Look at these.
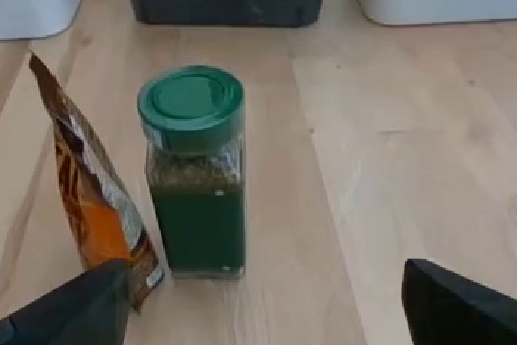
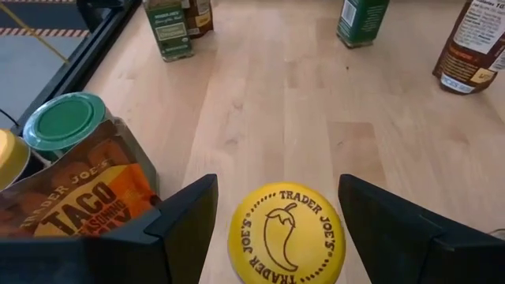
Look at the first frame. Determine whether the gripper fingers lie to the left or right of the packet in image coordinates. right
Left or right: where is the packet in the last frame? right
